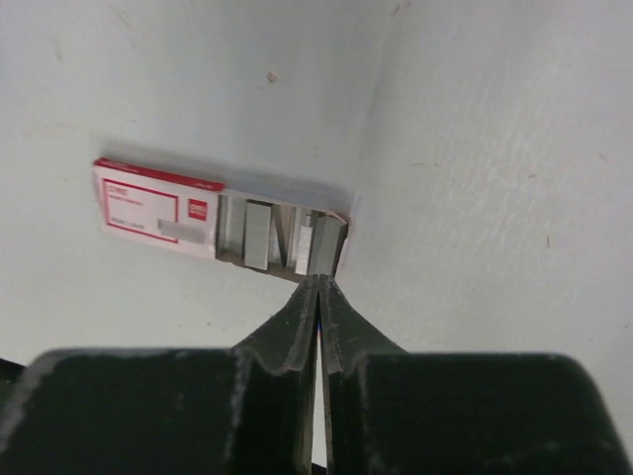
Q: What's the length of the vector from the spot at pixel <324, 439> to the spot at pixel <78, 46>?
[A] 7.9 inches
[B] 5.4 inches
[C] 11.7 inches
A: A
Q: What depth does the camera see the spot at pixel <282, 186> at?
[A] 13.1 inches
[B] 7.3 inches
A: B
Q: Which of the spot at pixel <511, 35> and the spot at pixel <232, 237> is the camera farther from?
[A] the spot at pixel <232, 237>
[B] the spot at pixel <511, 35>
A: A
